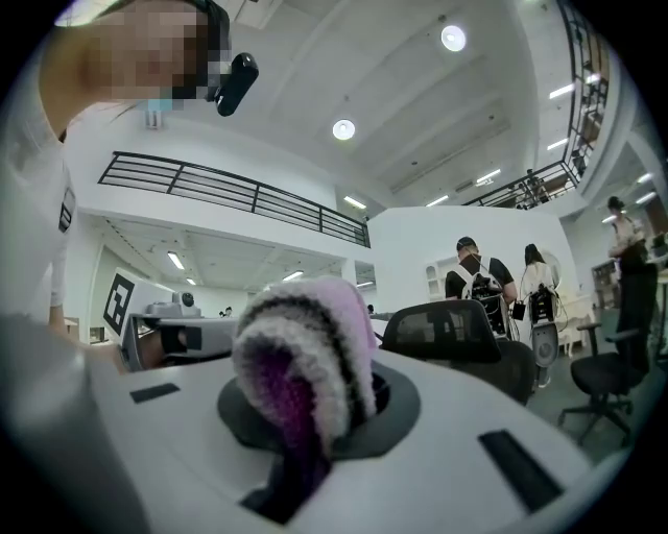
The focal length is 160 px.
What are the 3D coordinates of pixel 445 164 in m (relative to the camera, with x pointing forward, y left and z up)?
(4.334, -4.286, 3.719)

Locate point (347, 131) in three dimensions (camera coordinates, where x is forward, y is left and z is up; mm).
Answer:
(2823, -441, 2952)

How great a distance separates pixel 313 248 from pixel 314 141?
356.7cm

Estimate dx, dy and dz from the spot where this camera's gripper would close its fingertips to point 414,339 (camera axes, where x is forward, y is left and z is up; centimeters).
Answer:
(29.6, -26.4, -16.0)

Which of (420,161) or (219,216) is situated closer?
(219,216)

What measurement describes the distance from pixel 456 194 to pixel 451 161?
167.5 cm

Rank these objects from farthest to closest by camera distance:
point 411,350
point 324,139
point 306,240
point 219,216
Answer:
point 324,139 → point 306,240 → point 219,216 → point 411,350

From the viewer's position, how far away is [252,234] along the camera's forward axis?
2357mm

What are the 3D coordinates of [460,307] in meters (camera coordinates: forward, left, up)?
(0.329, -0.345, -0.105)

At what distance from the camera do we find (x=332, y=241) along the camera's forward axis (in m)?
3.282

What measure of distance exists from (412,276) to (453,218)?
4.481 feet

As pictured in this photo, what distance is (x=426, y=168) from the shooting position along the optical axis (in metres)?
4.743

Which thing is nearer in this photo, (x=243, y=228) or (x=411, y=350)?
(x=411, y=350)

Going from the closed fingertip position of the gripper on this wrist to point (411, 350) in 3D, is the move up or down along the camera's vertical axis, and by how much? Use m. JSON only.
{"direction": "down", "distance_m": 0.195}

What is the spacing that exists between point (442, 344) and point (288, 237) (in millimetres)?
2673

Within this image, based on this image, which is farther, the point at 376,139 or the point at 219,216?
the point at 376,139

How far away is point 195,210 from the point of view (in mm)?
1888

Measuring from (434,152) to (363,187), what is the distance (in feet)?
9.377

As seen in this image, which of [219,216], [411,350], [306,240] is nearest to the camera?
[411,350]

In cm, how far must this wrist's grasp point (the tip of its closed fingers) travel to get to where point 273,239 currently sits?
265.4

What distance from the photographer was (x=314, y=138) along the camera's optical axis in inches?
153.26

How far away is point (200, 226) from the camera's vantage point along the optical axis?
6.305 ft

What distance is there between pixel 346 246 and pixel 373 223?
1.164 metres

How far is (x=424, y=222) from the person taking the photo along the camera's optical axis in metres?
2.864

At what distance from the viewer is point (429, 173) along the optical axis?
4.876m

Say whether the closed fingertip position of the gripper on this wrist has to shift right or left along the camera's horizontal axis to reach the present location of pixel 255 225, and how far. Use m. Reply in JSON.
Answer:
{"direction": "left", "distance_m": 1.158}

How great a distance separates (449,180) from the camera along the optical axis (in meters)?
4.946
